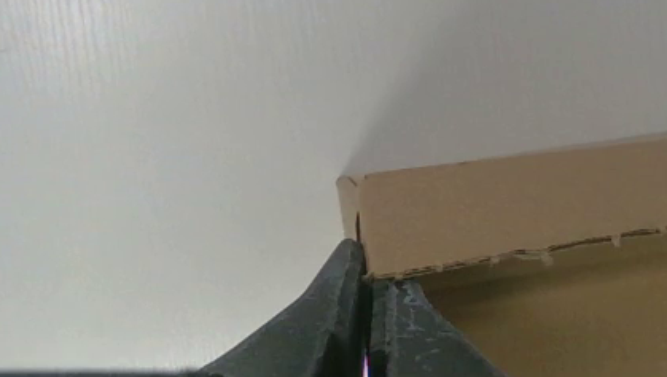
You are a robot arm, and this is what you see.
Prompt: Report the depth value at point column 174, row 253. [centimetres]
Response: 35.0 centimetres

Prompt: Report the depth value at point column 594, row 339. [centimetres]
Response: 15.8 centimetres

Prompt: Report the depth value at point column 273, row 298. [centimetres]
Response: 35.2 centimetres

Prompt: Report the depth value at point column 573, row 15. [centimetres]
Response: 34.1 centimetres

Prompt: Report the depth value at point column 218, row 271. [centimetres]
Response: 35.1 centimetres

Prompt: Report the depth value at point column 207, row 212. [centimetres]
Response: 34.8 centimetres

